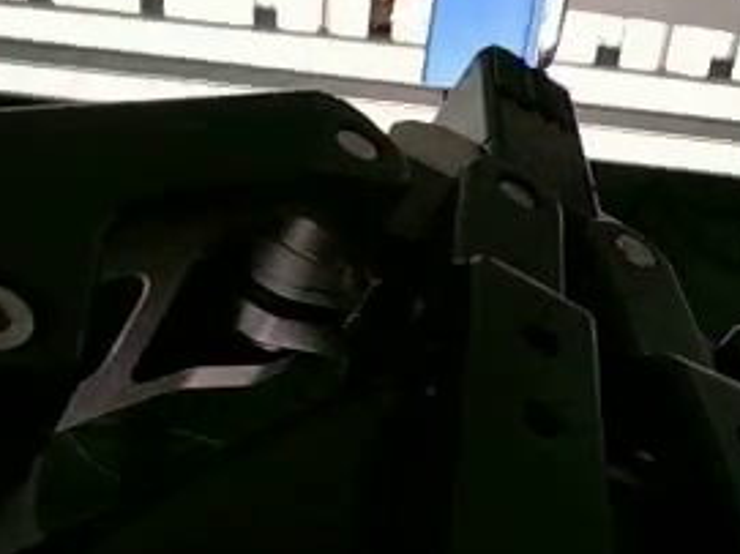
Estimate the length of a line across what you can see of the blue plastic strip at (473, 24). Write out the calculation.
True size ≈ 1.9 cm
Edge pixels: (432, 20), (533, 32)
Size in the image = √((533 − 432)² + (32 − 20)²) = 102 px
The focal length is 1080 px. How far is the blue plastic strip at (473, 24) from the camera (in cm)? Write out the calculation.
Depth = focal length × true size / size in the image = 1080 × 1.9 / 102 = 20.1 cm
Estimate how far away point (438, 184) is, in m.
0.129
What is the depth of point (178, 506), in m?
0.073
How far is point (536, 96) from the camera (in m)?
0.160
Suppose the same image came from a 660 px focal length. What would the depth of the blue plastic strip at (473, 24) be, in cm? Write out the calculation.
Depth = focal length × true size / size in the image = 660 × 1.9 / 102 = 12.3 cm
